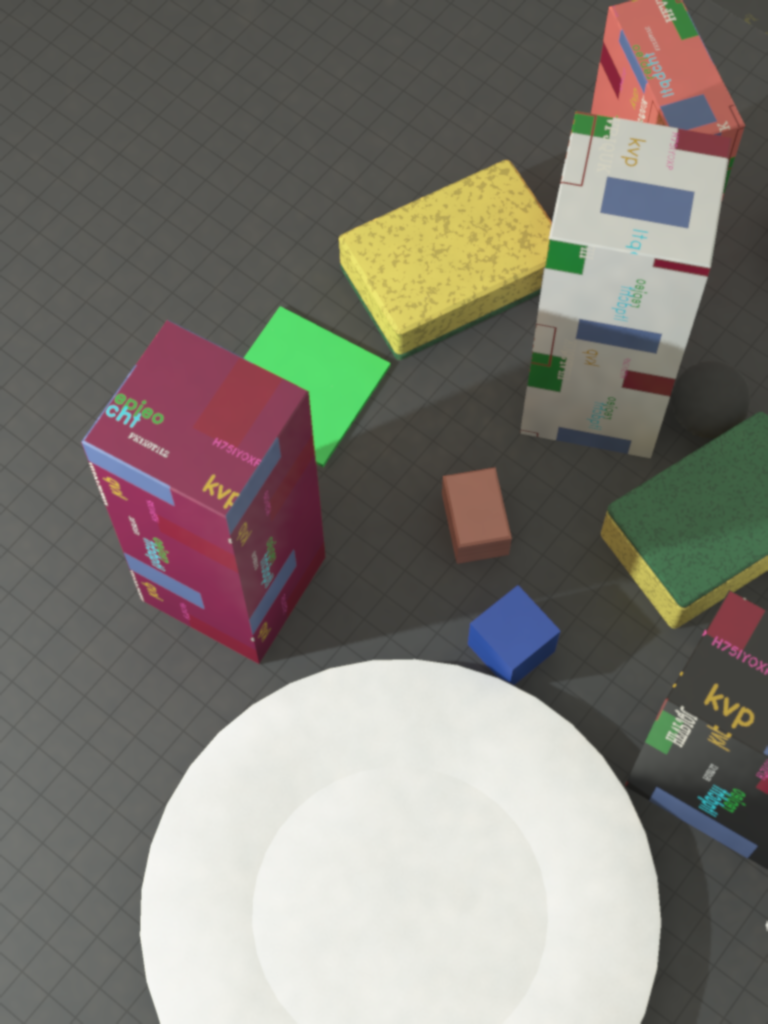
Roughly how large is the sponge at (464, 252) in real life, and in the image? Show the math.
Real span ~ 11.7 cm
Endpoints: (361, 302), (546, 214)
Apparent span = sqrt((546 - 361)**2 + (302 - 214)**2) = 205 px
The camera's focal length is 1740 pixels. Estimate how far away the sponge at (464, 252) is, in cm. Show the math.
Distance = focal length * real span / apparent span = 1740 * 11.7 / 205 = 99.3 cm
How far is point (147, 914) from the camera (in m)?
0.854
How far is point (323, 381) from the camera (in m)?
0.983
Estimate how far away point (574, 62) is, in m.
1.075
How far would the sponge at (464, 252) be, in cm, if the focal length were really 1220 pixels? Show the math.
Distance = focal length * real span / apparent span = 1220 * 11.7 / 205 = 69.6 cm
